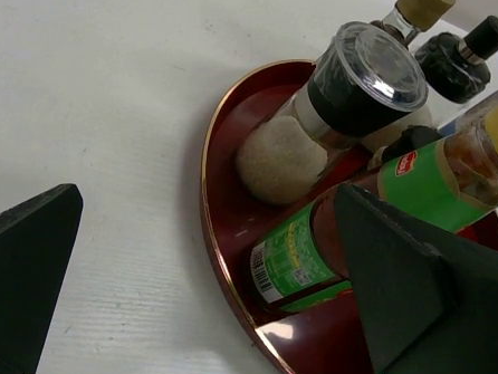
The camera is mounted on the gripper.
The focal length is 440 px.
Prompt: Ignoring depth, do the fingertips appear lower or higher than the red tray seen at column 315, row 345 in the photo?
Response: higher

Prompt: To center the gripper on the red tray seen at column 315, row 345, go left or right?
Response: right

